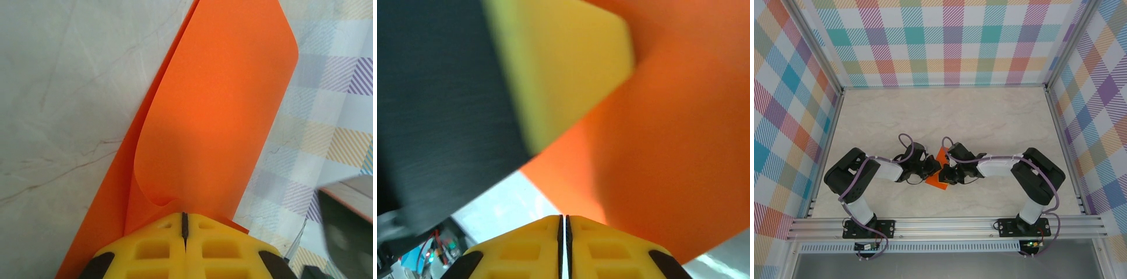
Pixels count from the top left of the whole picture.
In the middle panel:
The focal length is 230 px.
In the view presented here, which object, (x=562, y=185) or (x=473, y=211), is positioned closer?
(x=562, y=185)

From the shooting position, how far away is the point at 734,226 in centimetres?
6.6

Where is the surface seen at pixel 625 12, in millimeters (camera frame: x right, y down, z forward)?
(18, -36, 64)

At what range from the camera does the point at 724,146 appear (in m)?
0.060

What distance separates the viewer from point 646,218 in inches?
3.37

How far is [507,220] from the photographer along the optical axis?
17.4 cm

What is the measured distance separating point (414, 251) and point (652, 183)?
1.183 feet

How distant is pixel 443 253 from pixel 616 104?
36.1 centimetres

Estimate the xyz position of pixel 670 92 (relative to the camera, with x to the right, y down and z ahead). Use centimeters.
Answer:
(3.1, -1.3, 6.4)

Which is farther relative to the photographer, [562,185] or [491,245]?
[562,185]

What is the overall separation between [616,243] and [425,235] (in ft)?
1.108

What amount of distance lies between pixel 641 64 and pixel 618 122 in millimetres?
21

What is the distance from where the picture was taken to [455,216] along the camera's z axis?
28.0 cm

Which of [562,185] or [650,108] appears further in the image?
[562,185]

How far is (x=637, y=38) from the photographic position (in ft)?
0.212

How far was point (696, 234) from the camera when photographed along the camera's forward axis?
7.4cm

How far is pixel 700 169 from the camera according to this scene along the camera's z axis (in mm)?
66
